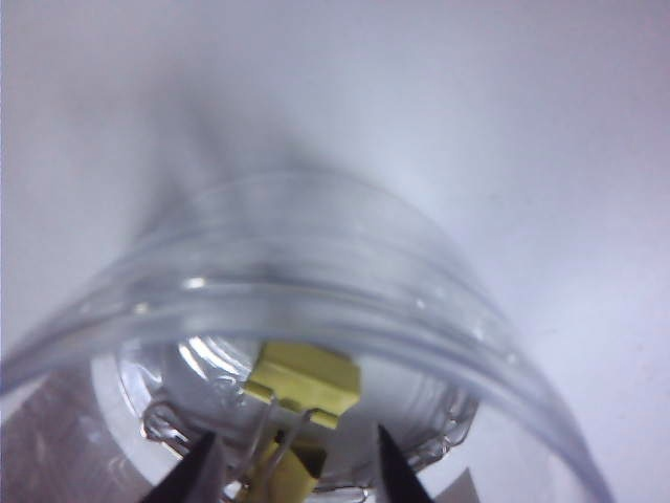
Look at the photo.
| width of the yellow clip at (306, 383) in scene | 1.7 centimetres |
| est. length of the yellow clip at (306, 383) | 2.6 centimetres |
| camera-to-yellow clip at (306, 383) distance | 11.2 centimetres |
